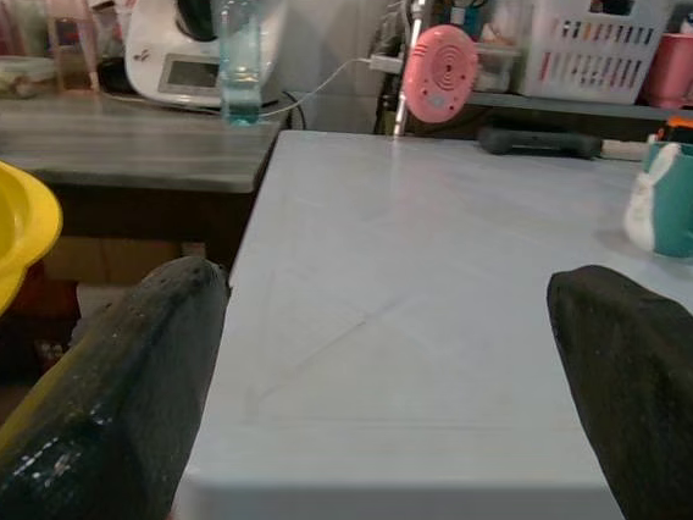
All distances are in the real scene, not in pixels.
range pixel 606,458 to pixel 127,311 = 0.078 m
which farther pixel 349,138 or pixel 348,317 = Pixel 349,138
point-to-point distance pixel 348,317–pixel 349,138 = 0.571 m
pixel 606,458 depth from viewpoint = 0.079 m
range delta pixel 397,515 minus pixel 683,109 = -0.693 m
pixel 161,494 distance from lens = 0.072 m
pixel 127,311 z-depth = 0.071 m
